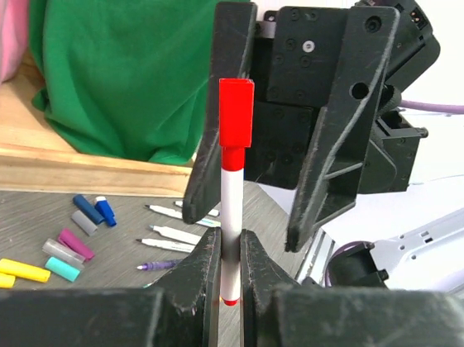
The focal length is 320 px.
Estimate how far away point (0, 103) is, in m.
0.40
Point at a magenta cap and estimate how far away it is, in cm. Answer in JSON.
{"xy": [68, 239], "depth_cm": 32.9}
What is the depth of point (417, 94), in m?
0.60
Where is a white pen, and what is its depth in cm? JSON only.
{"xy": [170, 233], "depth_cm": 43.2}
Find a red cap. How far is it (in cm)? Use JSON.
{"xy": [236, 91], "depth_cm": 11.2}
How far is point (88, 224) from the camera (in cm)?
35.9
